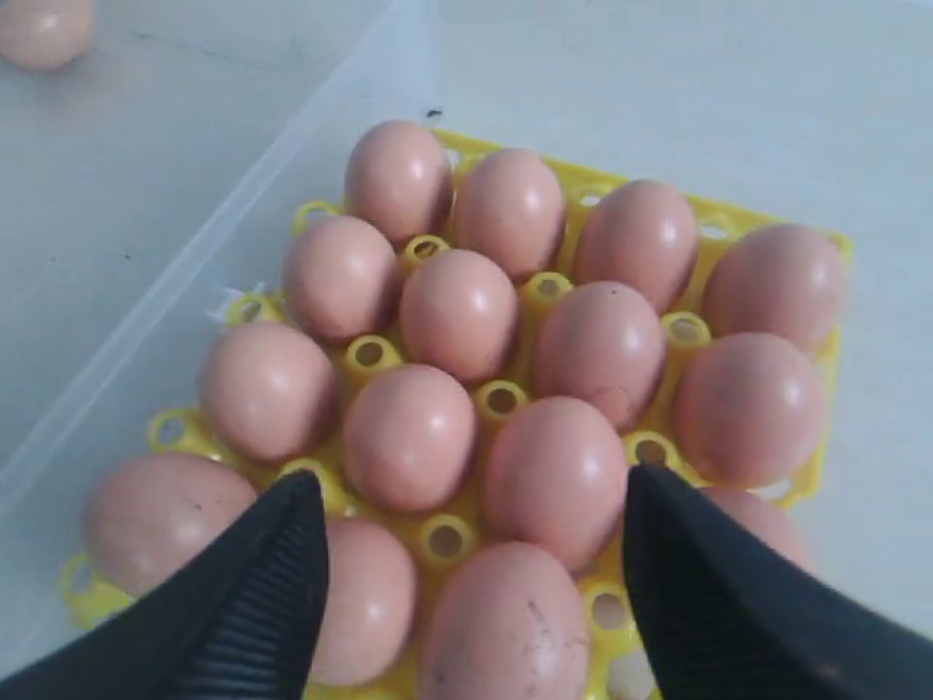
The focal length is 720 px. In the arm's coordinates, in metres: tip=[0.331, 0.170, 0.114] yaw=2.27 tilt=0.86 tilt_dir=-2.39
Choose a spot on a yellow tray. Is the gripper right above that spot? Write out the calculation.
Yellow tray: at (445, 535)
Spot straight below the gripper: (478, 587)
Gap right in the picture ~ -0.011 m
Gap up in the picture ~ 0.018 m
Picture right, in the arm's axes = (cos(yaw), sin(yaw)) = (cos(2.27), sin(2.27)) = (-0.644, 0.765)
Picture up, in the arm's axes = (-sin(yaw), cos(yaw)) = (-0.765, -0.644)
Move = gap right * picture right + gap up * picture up = -0.011 * (-0.644, 0.765) + 0.018 * (-0.765, -0.644) = (-0.007, -0.020) m
New position = tip + move = (0.331, 0.170) + (-0.007, -0.020) = (0.324, 0.150) m
Length of the move = sqrt((-0.007)**2 + (-0.020)**2) = 0.021 m
Lined up (within 0.02 m)? 0.021 >= 0.02, so no
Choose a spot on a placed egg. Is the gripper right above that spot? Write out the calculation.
Placed egg: at (153, 514)
Spot straight below the gripper: (478, 587)
Gap right in the picture ~ -0.087 m
Gap up in the picture ~ 0.019 m
Picture right, in the arm's axes = (cos(yaw), sin(yaw)) = (cos(2.27), sin(2.27)) = (-0.644, 0.765)
Picture up, in the arm's axes = (-sin(yaw), cos(yaw)) = (-0.765, -0.644)
Move = gap right * picture right + gap up * picture up = -0.087 * (-0.644, 0.765) + 0.019 * (-0.765, -0.644) = (0.041, -0.079) m
New position = tip + move = (0.331, 0.170) + (0.041, -0.079) = (0.372, 0.091) m
Length of the move = sqrt(0.041**2 + (-0.079)**2) = 0.089 m
Lined up (within 0.02 m)? 0.089 >= 0.02, so no
